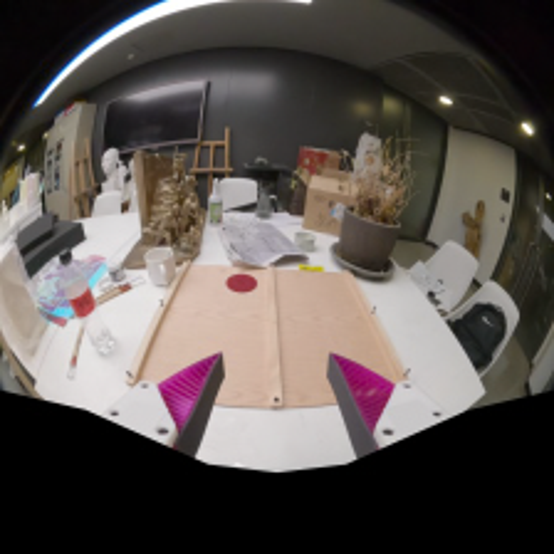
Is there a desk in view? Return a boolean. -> True
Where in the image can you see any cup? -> (159, 263)
